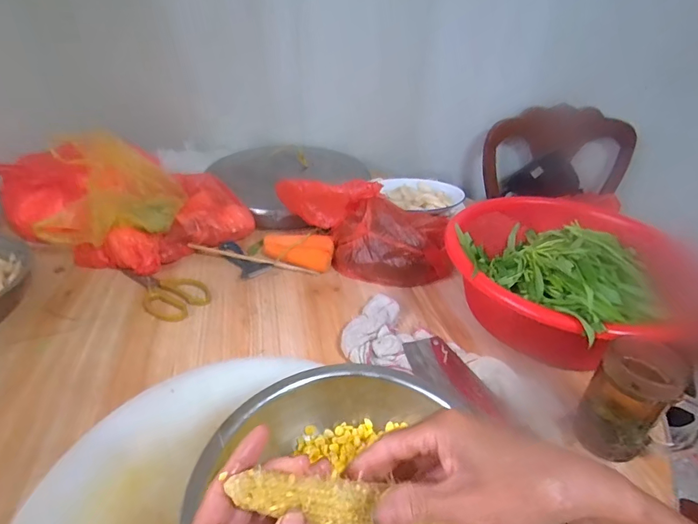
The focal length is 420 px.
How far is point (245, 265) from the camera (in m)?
0.828
